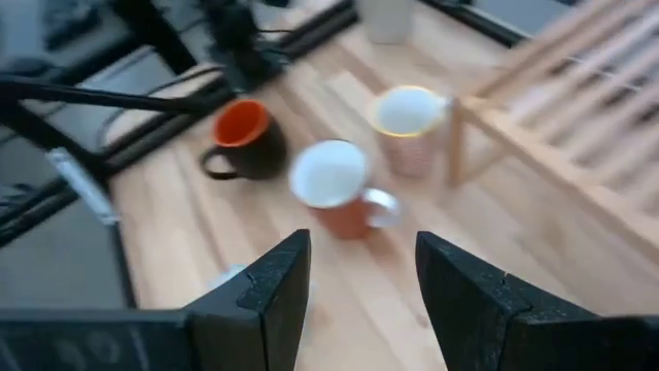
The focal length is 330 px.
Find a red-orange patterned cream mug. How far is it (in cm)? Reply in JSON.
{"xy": [408, 113], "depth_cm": 43.4}
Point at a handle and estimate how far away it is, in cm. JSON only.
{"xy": [376, 196], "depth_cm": 37.5}
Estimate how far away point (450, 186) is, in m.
0.466
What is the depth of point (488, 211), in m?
0.434
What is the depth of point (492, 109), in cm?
30.7
